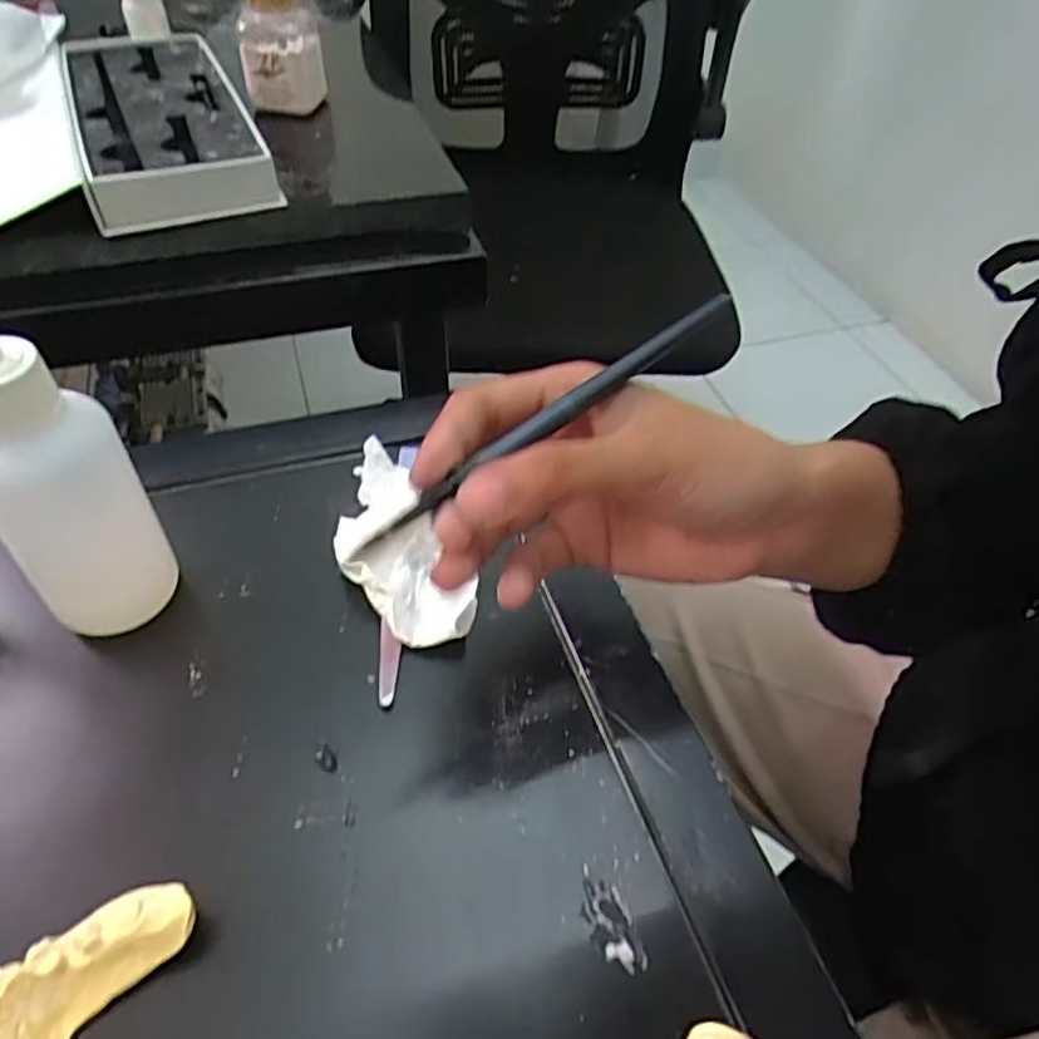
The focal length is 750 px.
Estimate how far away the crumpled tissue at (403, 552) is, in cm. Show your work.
Edges: (354, 470), (464, 637)
True span across the view ≈ 8.4 cm
Span in pixels = √((464 − 354)² + (637 − 470)²) = 200 px
Depth = focal length × true span / span in pixels = 750 × 8.4 / 200 = 31.5 cm
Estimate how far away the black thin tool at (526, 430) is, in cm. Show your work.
Edges: (356, 549), (730, 301)
True span across the view ≈ 14.4 cm
Span in pixels = √((730 − 356)² + (549 − 301)²) = 449 px
Depth = focal length × true span / span in pixels = 750 × 14.4 / 449 = 24.1 cm
